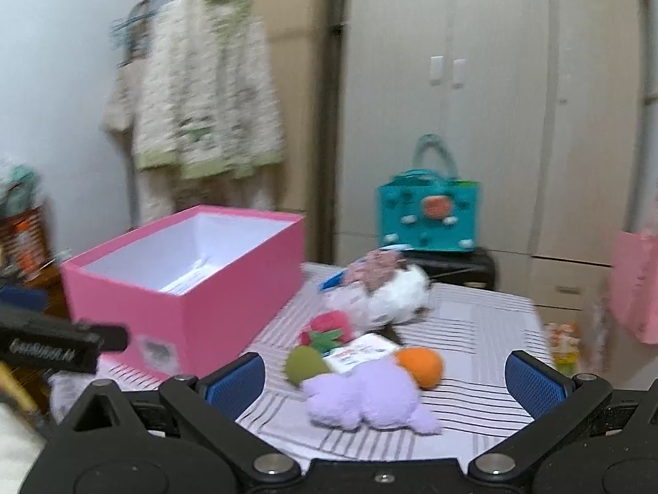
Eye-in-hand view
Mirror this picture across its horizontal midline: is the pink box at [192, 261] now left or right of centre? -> left
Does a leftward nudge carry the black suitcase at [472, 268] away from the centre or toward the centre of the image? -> toward the centre
